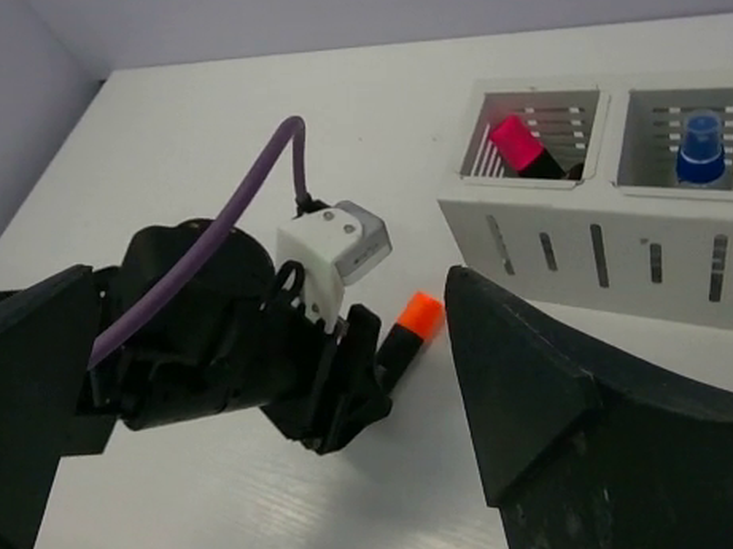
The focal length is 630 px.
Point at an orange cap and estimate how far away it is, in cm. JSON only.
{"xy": [423, 315], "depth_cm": 48.5}
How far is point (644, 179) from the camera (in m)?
0.413
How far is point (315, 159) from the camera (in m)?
0.666
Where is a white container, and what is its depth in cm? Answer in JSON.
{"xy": [624, 241], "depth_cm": 36.3}
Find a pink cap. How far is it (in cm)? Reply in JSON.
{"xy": [519, 145], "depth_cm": 43.4}
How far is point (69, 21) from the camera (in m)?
0.927
